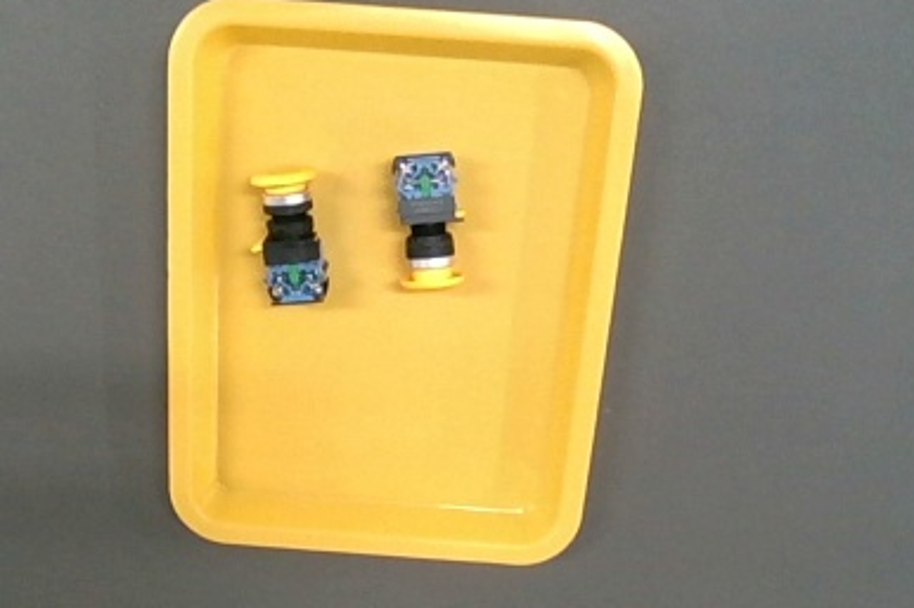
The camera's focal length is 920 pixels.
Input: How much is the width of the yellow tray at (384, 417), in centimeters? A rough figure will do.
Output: 27 cm
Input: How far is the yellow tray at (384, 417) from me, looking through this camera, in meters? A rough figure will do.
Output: 0.60 m
